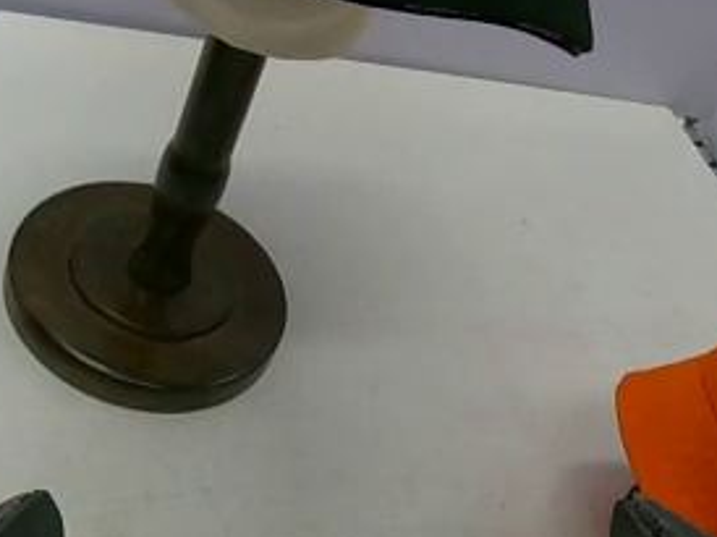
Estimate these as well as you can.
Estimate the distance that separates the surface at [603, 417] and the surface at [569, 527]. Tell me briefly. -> Around 10.2 centimeters.
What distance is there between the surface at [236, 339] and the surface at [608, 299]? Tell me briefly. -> roughly 31.3 centimeters
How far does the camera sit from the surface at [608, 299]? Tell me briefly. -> That's 75.3 centimeters.
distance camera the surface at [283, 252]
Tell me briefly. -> 65.7 centimeters, roughly.
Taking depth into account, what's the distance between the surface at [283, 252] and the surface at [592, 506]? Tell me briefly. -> I'd say 24.7 centimeters.
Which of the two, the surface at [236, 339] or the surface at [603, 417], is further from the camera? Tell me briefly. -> I'd go with the surface at [603, 417].
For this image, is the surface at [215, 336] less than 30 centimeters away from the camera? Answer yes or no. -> No.
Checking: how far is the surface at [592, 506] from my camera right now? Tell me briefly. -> It's 60.3 centimeters away.
